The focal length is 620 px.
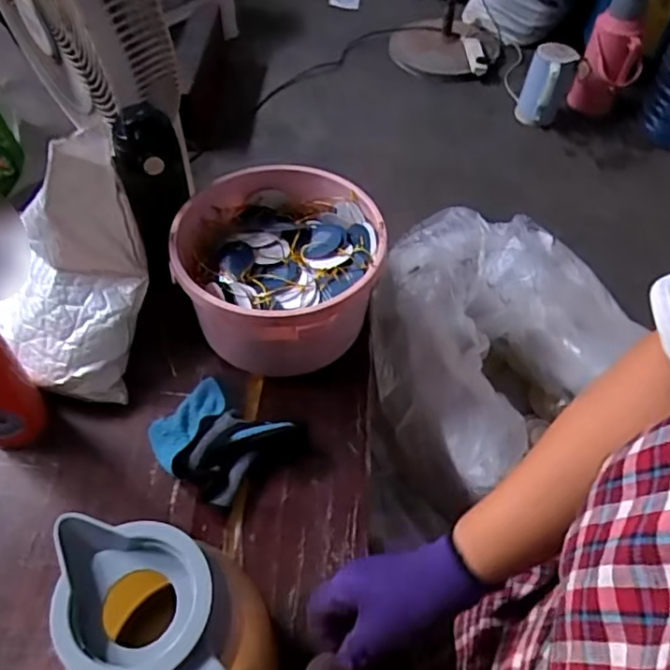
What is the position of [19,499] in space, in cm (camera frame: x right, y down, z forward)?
(-31.4, 16.3, 60.7)

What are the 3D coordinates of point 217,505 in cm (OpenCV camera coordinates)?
(-11.2, 16.3, 58.9)

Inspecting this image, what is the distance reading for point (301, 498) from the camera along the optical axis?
61.2 centimetres

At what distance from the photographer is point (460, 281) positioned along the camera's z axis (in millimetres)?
854

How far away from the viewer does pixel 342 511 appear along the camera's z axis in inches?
24.04

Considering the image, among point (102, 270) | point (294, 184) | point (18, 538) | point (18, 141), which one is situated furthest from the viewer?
point (18, 141)

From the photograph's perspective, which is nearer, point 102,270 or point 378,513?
point 102,270

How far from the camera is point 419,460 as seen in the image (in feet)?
2.624

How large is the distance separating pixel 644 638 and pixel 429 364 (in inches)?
20.22

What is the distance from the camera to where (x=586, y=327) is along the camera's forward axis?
0.867 metres

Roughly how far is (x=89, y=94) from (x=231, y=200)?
0.882 ft

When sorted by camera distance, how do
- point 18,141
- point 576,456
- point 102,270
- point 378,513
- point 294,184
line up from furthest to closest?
point 18,141, point 378,513, point 294,184, point 102,270, point 576,456

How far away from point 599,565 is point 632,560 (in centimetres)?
2.1

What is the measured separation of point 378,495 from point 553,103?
5.714 ft

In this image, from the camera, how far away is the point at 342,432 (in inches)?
25.66

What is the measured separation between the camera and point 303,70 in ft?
8.244

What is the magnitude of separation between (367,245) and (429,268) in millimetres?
180

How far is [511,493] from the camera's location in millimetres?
429

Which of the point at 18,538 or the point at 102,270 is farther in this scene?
the point at 102,270

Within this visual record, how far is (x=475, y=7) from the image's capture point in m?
2.368

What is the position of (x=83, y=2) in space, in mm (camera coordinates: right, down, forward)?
(-277, -367, 670)

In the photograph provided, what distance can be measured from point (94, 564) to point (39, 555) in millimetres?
259

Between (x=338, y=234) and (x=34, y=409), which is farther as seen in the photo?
(x=338, y=234)
